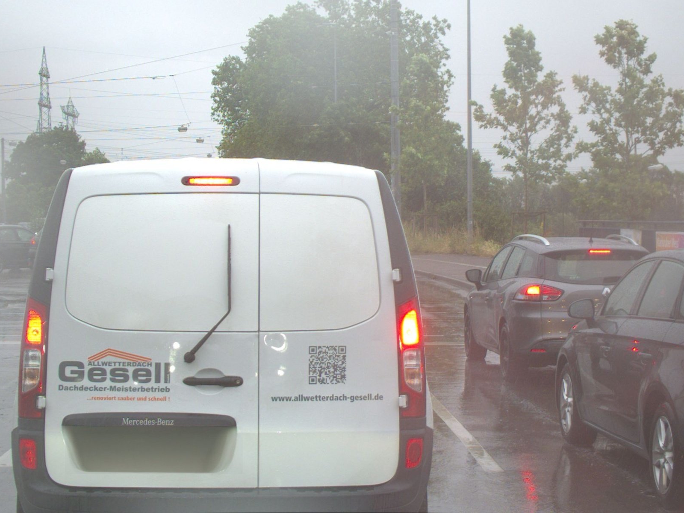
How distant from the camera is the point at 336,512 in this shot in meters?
5.73

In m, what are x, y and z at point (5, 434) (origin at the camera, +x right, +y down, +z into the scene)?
(-1.33, 0.70, 5.76)

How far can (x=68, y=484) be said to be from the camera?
18.9 ft

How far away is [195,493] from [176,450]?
0.60 feet

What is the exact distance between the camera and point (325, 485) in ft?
18.9

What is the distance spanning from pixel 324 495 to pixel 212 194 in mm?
1399

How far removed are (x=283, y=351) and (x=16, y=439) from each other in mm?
1105

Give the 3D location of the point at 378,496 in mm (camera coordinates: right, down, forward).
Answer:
(143, 939, 5762)

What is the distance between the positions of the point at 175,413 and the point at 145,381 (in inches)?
6.8

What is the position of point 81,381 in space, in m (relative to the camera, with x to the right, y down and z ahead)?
(-1.02, 0.49, 5.74)

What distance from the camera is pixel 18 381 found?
5.76m

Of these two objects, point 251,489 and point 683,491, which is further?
point 683,491

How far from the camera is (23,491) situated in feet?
18.8

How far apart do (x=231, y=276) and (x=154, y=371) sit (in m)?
0.48

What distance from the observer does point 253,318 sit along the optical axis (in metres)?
5.76

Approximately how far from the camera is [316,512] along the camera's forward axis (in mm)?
5672

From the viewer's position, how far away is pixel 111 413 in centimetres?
573

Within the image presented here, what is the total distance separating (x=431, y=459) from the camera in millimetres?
5902

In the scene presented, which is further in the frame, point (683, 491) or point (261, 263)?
point (683, 491)

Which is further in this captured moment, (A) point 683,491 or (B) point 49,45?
(A) point 683,491

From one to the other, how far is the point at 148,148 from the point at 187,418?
107 cm
